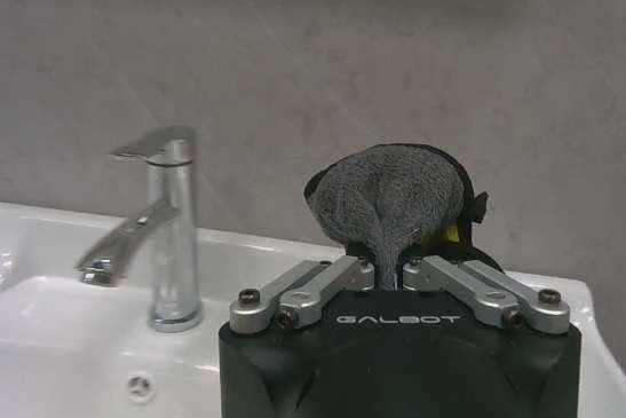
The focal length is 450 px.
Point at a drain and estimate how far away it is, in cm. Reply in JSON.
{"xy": [139, 388], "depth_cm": 38.3}
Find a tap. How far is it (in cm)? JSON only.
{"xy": [166, 222], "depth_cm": 37.9}
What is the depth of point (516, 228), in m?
0.460
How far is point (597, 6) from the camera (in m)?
0.410
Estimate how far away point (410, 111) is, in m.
0.444
